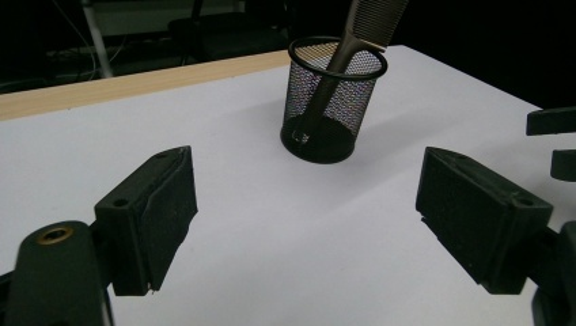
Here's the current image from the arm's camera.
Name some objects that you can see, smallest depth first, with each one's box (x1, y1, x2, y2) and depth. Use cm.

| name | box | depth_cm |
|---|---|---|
| black mesh pen holder | [281, 37, 387, 163] | 26.5 |
| black comb | [292, 0, 408, 144] | 27.9 |
| black chair | [393, 0, 576, 109] | 66.0 |
| black chair | [168, 0, 288, 64] | 119.4 |

